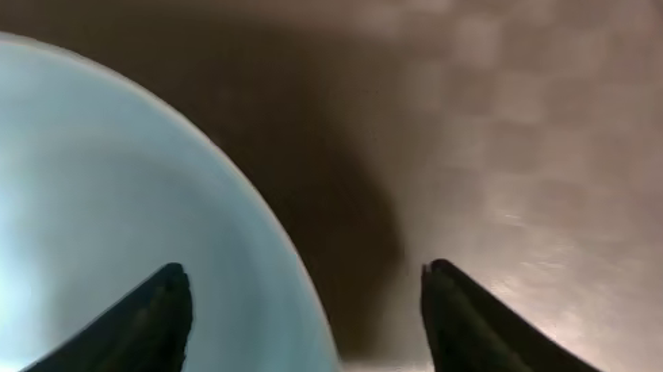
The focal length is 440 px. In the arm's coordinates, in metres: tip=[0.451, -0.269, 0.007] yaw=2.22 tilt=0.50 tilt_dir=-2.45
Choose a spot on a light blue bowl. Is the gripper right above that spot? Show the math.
Light blue bowl: pixel (25, 223)
Spot straight below the gripper: (297, 272)
Error right in the picture: about -0.066 m
Error up in the picture: about 0.011 m
Picture right, in the arm's axes = (cos(yaw), sin(yaw)) = (cos(2.22), sin(2.22)) = (-0.605, 0.797)
Picture up, in the arm's axes = (-sin(yaw), cos(yaw)) = (-0.797, -0.605)
Move = error right * picture right + error up * picture up = -0.066 * (-0.605, 0.797) + 0.011 * (-0.797, -0.605) = (0.031, -0.059) m
Goal = tip + move = (0.451, -0.269) + (0.031, -0.059) = (0.482, -0.328) m
Distance to move = sqrt(0.031^2 + (-0.059)^2) = 0.067 m
Lined up (within 0.02 m)? 0.067 >= 0.02, so no
